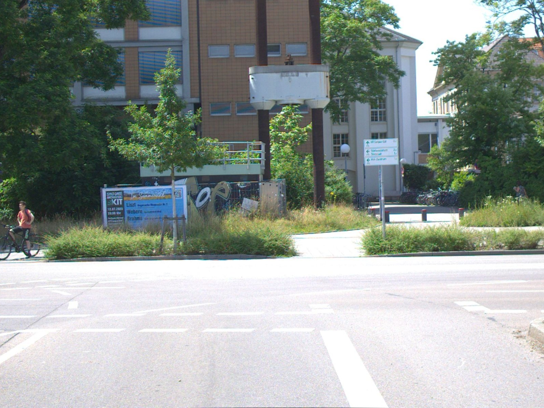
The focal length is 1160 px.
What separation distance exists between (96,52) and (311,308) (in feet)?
131

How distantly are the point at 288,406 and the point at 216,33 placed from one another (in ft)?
218

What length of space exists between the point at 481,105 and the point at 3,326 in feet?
192

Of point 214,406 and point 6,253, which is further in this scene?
point 6,253

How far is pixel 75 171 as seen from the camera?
53.7 meters

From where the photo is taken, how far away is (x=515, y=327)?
38.4ft

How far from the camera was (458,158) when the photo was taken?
73.3 meters

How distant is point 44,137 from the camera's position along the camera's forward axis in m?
54.8

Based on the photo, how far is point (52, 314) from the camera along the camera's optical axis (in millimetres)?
14721

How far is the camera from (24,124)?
46.2 metres

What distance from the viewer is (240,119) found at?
240 feet

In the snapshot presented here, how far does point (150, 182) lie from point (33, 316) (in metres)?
39.9

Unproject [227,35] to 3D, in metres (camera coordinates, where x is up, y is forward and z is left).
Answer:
(10.53, 73.08, 2.80)

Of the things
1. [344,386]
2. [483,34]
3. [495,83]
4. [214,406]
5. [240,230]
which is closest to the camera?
[214,406]

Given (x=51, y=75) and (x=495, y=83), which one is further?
(x=495, y=83)

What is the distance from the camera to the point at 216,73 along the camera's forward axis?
73.1m

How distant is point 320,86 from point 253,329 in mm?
39926

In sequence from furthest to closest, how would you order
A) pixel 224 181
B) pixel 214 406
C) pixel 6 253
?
1. pixel 224 181
2. pixel 6 253
3. pixel 214 406

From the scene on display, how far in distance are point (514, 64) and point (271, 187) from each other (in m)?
32.1

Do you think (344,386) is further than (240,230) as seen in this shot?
No

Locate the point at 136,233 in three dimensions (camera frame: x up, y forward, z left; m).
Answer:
(-0.91, 36.30, 4.21)

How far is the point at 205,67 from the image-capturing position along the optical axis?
7308cm

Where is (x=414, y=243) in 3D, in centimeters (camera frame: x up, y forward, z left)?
(-114, 3349, -409)
